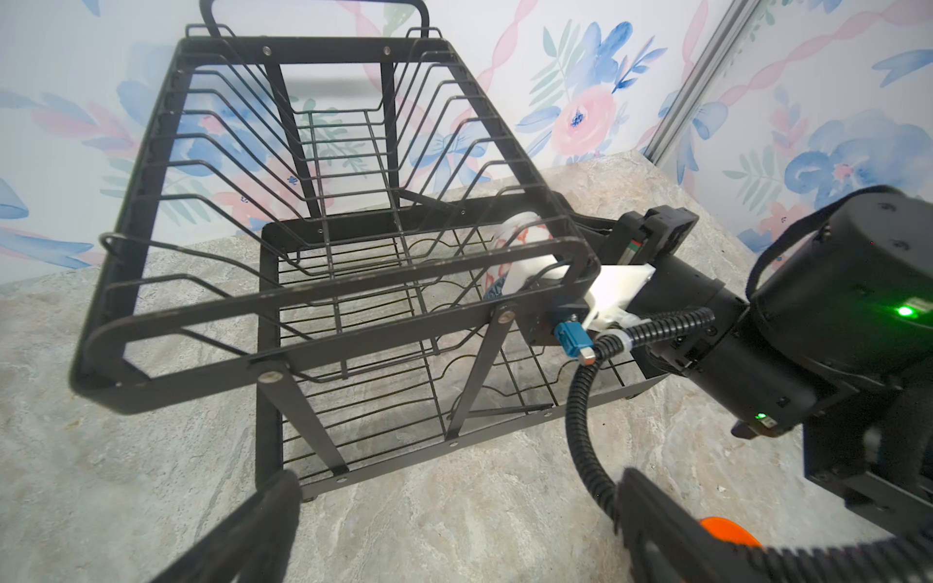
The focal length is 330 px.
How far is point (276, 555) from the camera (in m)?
0.082
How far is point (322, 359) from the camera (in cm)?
14.8
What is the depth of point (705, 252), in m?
0.566
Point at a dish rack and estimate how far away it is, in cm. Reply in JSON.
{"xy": [393, 365], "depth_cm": 38.2}
